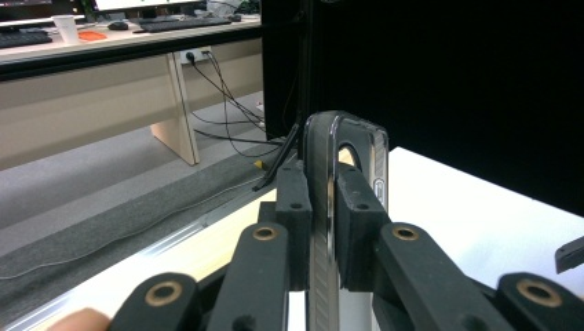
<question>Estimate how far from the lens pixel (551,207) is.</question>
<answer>0.47 m</answer>
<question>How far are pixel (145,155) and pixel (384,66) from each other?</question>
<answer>1.54 m</answer>
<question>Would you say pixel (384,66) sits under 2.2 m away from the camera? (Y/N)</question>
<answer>Y</answer>
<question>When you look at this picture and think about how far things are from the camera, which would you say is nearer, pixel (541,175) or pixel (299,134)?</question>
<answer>pixel (541,175)</answer>
